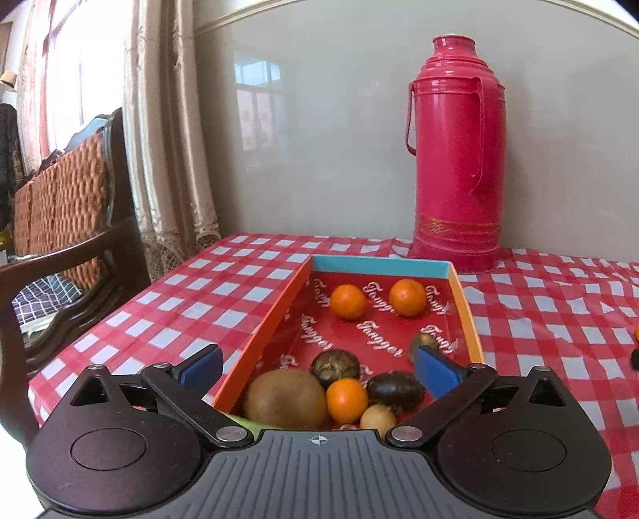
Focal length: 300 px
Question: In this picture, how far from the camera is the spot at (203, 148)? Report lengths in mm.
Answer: 583 millimetres

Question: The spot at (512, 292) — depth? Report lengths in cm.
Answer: 34.3 centimetres

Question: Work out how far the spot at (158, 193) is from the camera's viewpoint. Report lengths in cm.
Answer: 55.3 centimetres

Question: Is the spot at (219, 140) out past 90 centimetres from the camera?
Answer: no

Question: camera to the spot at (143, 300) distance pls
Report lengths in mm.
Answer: 391 millimetres

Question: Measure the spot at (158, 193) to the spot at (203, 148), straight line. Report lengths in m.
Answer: 0.141 metres

